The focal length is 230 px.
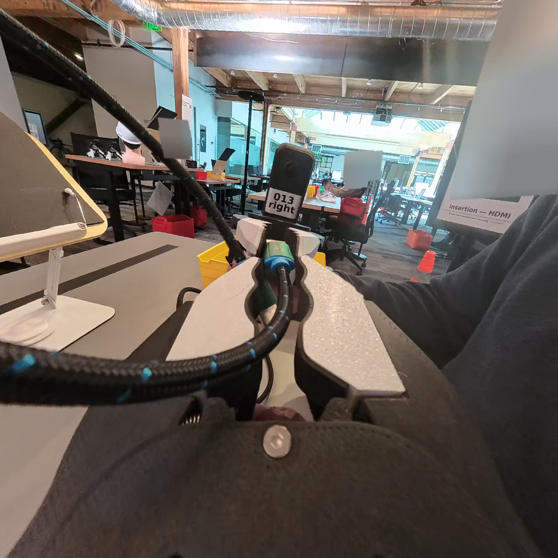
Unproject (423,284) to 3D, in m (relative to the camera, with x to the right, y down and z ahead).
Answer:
(0.233, 0.008, 0.376)

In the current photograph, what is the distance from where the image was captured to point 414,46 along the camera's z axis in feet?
10.390

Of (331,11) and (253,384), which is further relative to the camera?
(331,11)

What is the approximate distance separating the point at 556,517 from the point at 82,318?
2.048ft

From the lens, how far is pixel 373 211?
2497 millimetres

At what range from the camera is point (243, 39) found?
3.653m

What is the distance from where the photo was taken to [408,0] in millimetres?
2904

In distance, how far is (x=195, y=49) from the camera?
12.787ft

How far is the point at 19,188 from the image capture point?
0.363 m

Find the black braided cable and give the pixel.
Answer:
[90, 374]

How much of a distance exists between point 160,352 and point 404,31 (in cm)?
429.6

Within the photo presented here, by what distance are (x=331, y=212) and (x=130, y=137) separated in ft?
6.115

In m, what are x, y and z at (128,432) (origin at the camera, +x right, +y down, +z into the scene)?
(-0.035, 0.035, 0.054)

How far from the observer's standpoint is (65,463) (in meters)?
0.049

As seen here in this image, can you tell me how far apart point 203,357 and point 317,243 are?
145 mm

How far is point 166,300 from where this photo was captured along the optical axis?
0.542 metres

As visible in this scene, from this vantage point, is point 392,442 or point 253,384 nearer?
point 392,442

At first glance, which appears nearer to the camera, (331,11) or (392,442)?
(392,442)
